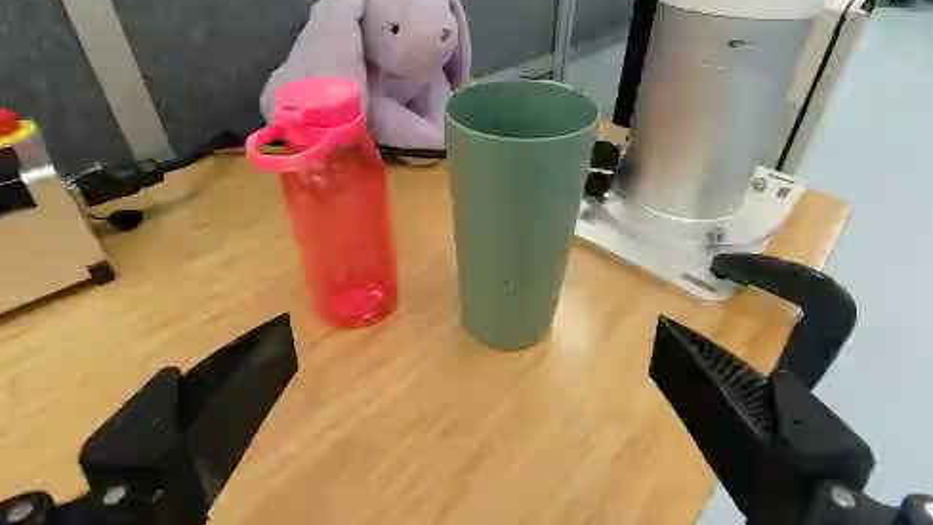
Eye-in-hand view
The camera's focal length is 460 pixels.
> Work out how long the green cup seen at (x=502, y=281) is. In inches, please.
Somewhere around 6.8 inches.
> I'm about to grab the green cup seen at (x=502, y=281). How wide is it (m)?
Maybe 0.070 meters.
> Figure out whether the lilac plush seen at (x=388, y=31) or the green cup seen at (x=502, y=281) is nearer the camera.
The green cup, I think.
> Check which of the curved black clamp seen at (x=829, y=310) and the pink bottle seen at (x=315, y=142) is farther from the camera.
The curved black clamp is farther.
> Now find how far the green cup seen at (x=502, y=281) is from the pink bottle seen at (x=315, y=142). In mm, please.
134 millimeters or so.
